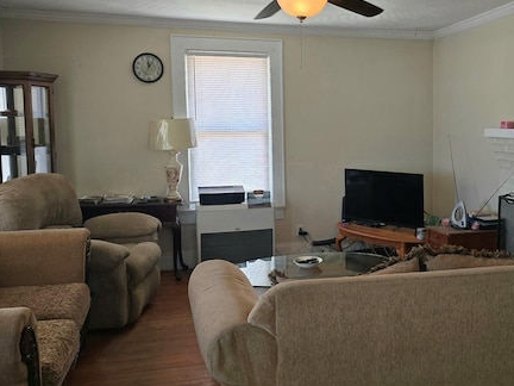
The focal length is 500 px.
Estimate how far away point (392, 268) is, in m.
1.931
